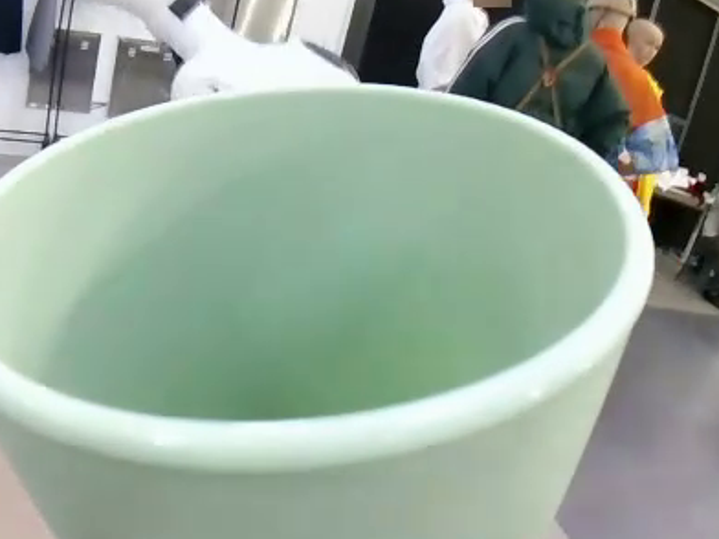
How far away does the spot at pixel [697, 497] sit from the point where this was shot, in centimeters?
234.7 centimeters
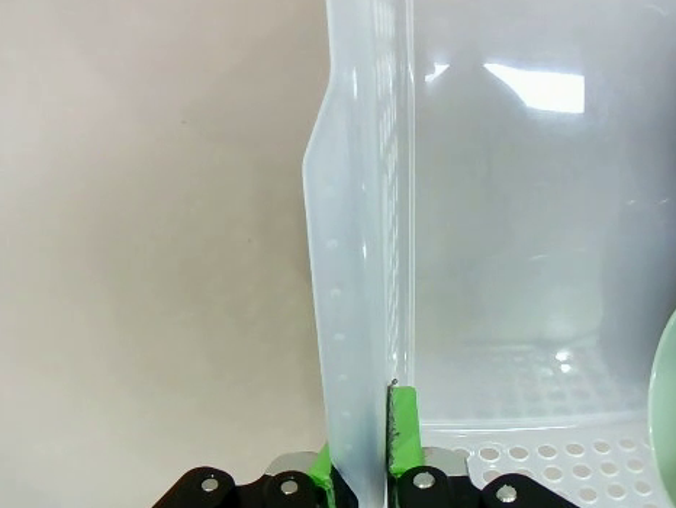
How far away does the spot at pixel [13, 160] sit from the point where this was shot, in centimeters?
21.6 centimeters
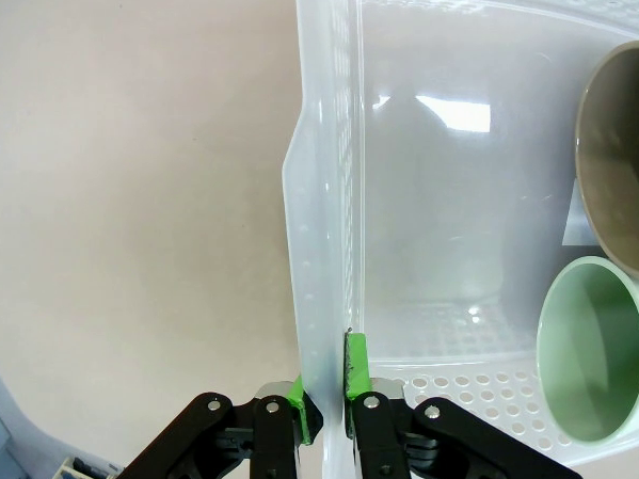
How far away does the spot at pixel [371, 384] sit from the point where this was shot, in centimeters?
11.0 centimeters
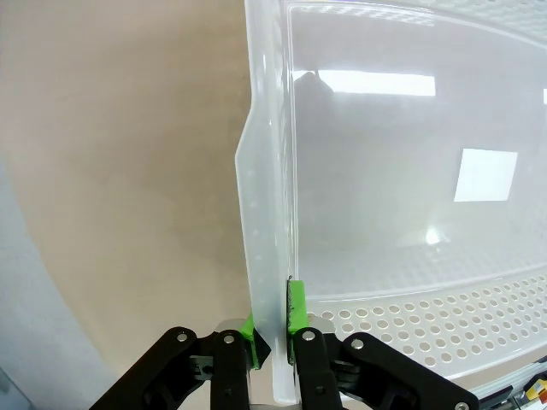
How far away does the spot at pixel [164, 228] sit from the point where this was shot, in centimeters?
18.6 centimeters
